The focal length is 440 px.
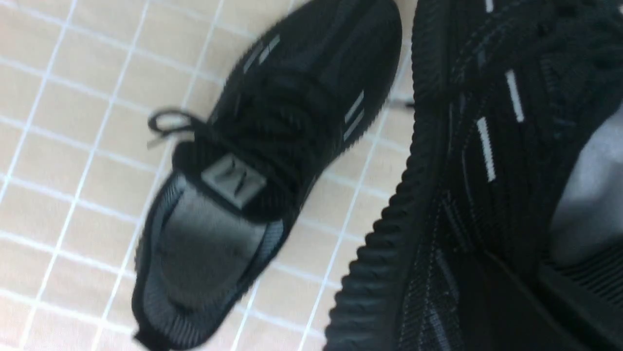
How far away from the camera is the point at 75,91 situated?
317 mm

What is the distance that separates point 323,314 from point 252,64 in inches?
7.52

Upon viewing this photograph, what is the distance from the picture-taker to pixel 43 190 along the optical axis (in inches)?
12.44

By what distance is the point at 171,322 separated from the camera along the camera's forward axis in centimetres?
23.7

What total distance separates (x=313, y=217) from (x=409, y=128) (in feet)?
0.332

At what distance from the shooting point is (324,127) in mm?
267

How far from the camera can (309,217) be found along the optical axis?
0.336 m

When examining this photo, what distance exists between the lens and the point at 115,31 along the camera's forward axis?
318 millimetres

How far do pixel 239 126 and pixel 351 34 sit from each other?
10.3cm

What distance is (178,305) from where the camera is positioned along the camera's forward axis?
264mm

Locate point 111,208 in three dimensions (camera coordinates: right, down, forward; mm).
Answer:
(-151, 18, 321)

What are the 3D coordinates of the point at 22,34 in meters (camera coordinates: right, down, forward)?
(-0.211, -0.105, 0.312)

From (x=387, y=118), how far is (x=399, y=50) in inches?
2.02

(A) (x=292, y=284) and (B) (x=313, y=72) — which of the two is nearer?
(B) (x=313, y=72)

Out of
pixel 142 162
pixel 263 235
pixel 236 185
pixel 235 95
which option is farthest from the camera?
pixel 142 162

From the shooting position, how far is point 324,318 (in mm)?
340

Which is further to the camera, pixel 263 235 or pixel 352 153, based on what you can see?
pixel 352 153

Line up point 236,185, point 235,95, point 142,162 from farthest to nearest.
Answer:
point 142,162
point 235,95
point 236,185

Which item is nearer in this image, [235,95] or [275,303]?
[235,95]

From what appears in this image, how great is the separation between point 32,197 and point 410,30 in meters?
0.303

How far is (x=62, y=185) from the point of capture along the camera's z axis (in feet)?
1.040

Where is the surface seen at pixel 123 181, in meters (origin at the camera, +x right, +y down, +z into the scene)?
(-0.143, -0.002, 0.321)

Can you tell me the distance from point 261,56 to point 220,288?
0.151m
